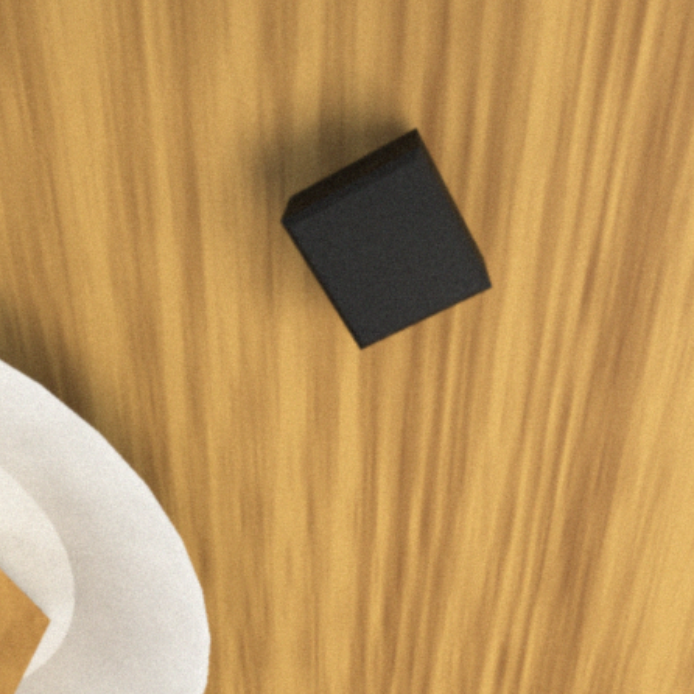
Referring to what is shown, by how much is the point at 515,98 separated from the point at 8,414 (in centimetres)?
11.7

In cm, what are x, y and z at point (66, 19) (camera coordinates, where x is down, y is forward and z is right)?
(-5.8, 13.6, -4.9)

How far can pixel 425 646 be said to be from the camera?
204 mm

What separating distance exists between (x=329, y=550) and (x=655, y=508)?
0.254ft

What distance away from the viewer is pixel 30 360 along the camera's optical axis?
0.555 ft

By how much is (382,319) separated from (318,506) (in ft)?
0.203

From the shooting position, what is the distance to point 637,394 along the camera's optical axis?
16.6cm

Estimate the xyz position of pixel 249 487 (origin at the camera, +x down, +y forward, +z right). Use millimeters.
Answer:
(33, 182, -23)

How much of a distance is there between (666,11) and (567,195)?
0.114 feet

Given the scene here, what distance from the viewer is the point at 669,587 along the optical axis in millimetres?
190

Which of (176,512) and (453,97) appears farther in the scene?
(176,512)

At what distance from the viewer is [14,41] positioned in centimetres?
13.8

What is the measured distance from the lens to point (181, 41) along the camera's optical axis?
0.137m

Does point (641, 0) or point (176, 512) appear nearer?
point (641, 0)

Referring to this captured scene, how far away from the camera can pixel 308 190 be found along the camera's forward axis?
0.143 metres

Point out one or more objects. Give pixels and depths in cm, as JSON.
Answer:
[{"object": "block", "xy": [386, 241], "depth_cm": 13.4}]

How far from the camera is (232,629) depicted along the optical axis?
0.670ft
